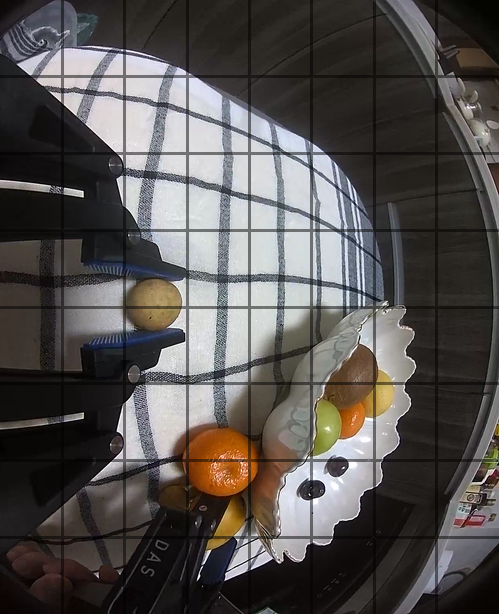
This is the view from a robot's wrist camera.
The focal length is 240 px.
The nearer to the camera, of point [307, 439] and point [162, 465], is point [307, 439].
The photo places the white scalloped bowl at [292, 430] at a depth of 11.6 centimeters.
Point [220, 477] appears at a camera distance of 10.8 centimeters.
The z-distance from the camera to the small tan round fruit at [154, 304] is 9.9 centimeters.
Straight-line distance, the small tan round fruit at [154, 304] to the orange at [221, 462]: 9.4 centimeters.
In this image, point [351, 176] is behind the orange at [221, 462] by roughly 62.5 centimeters.
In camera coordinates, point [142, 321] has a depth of 10.0 centimeters.
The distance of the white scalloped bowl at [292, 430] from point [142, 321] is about 9.8 centimeters.
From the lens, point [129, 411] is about 11.3 centimeters away.
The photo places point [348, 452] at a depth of 25.3 centimeters.
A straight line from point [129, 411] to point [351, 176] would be 97.2 centimeters long.
